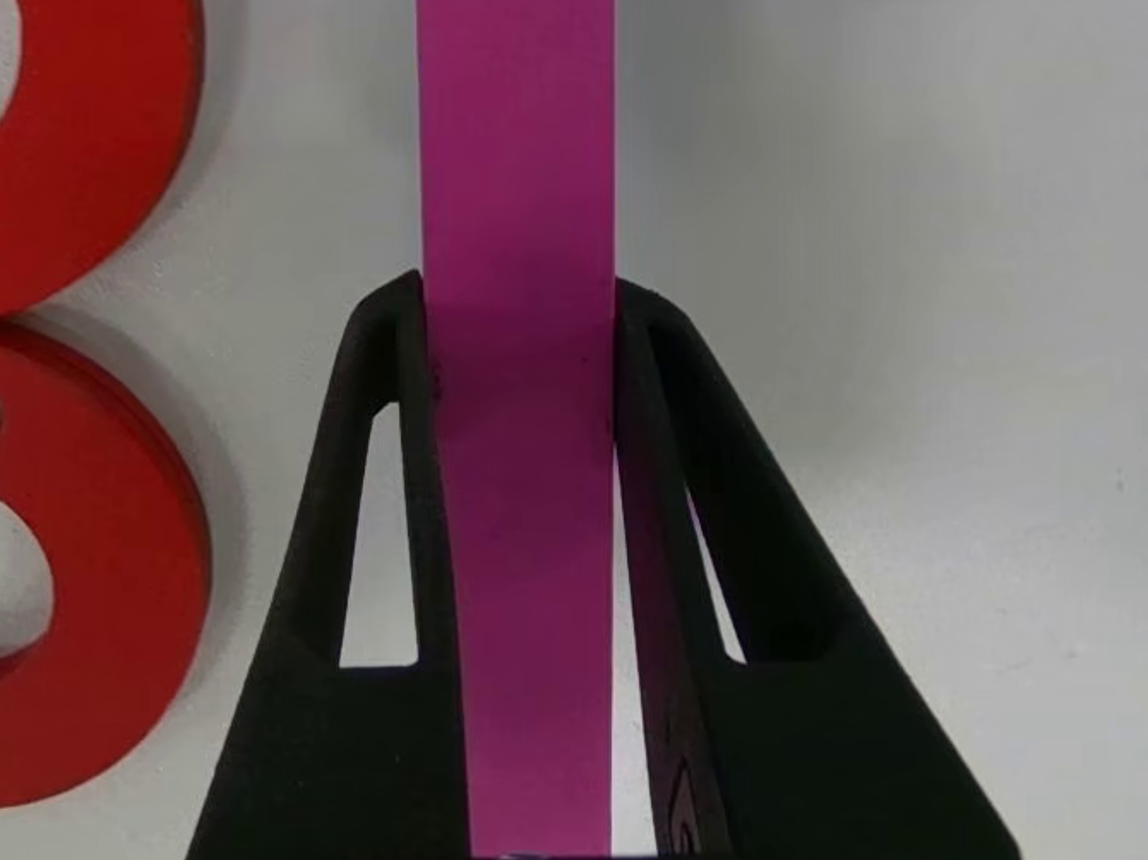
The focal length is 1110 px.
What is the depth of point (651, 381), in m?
0.106
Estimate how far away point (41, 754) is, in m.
0.155
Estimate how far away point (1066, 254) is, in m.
0.145
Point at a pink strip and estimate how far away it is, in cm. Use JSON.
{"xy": [514, 180], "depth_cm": 11.0}
